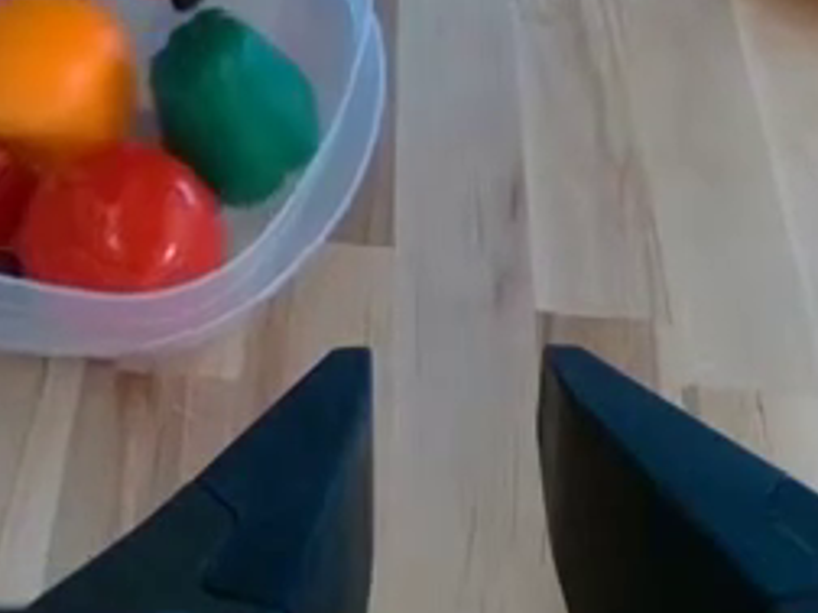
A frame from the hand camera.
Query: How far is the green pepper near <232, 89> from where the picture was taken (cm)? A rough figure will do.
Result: The green pepper near <232, 89> sits about 29 cm away.
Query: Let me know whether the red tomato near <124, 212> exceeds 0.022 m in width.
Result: yes
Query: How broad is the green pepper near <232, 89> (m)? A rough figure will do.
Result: I'd put it at 0.05 m.
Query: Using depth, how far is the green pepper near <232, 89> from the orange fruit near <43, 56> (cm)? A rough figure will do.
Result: I get 5 cm.
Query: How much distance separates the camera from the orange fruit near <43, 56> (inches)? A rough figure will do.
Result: It's roughly 11 in from the lens.
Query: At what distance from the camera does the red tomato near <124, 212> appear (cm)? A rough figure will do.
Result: Estimated at 27 cm.
